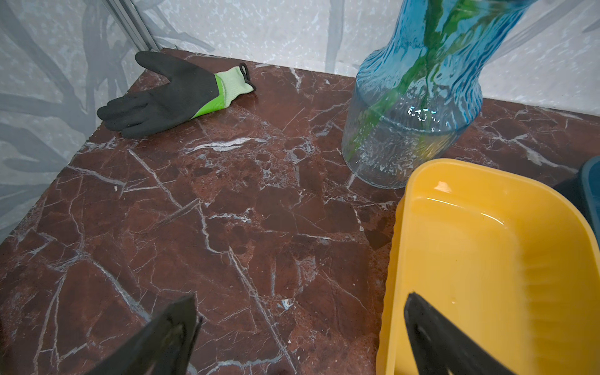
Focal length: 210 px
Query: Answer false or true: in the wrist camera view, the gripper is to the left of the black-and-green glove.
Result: False.
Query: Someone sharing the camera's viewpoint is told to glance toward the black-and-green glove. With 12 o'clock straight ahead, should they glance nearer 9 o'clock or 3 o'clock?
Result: 9 o'clock.
